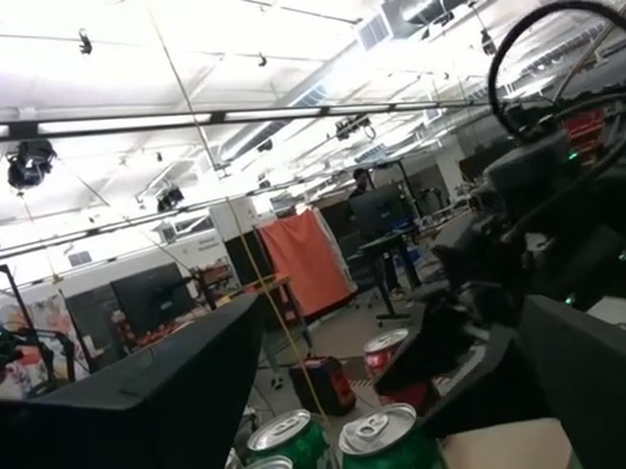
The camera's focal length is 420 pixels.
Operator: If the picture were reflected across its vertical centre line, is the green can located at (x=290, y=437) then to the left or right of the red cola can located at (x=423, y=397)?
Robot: right
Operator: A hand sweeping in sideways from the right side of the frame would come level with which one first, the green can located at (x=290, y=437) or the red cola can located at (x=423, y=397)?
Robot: the red cola can
